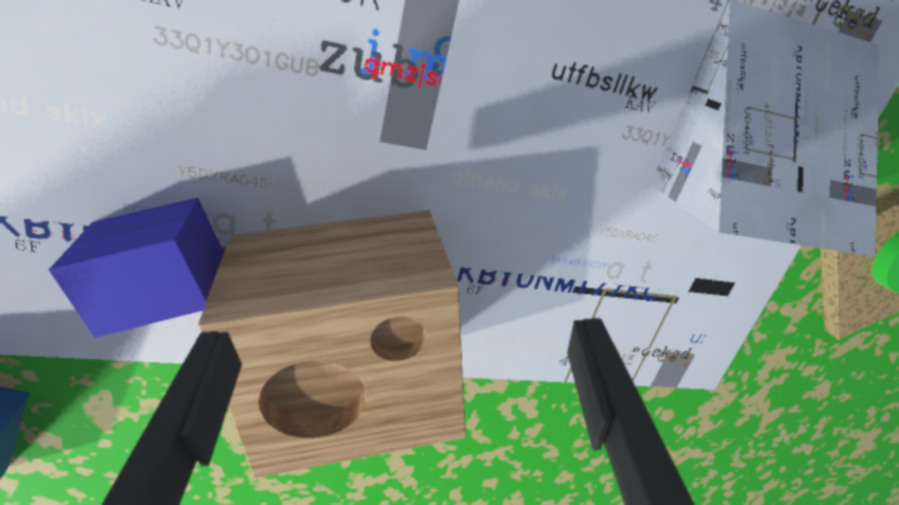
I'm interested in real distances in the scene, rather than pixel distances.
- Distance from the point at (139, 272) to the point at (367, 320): 79 mm
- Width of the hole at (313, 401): 37 mm
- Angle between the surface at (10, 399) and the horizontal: 90 degrees
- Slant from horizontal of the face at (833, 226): 32 degrees
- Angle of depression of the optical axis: 59 degrees
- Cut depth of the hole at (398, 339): 6 mm
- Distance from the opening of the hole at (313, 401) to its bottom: 11 mm
